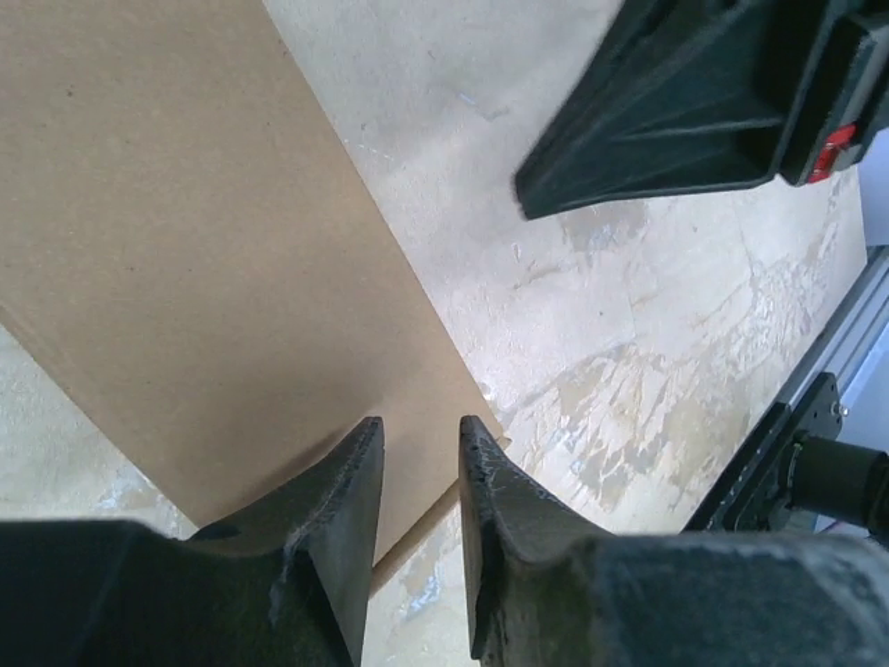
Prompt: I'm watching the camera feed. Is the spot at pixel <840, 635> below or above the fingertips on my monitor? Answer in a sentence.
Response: In the image, the spot at pixel <840, 635> is below the fingertips.

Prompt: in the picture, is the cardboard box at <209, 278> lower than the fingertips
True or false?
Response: False.

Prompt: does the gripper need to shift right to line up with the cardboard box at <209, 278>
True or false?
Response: false

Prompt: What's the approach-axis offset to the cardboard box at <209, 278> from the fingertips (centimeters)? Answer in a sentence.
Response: Measured along the approach axis, the fingertips are short of the cardboard box at <209, 278> by 1.9 cm.

